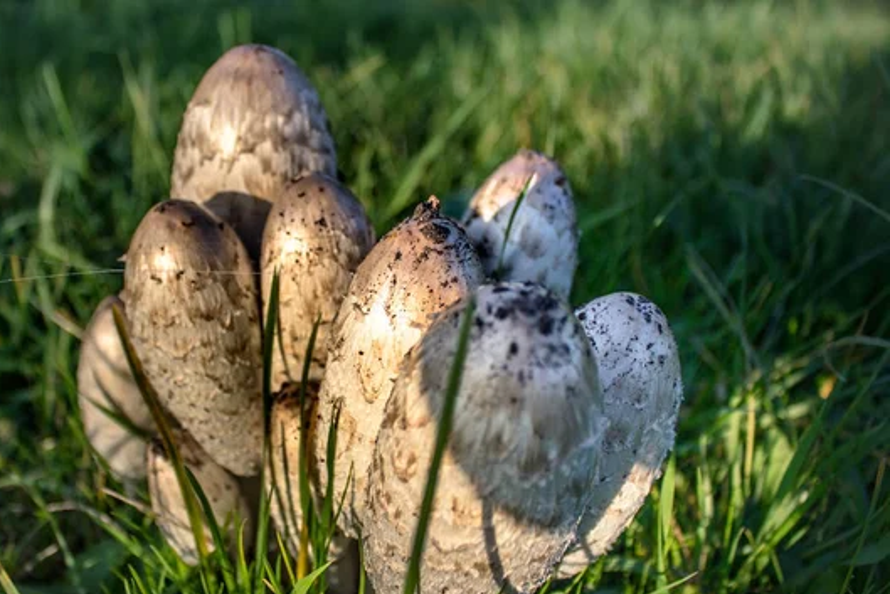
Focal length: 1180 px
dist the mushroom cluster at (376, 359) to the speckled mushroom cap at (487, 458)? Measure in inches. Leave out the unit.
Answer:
2
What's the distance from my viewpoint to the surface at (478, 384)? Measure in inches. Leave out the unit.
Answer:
11
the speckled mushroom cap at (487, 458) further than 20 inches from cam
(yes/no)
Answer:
no
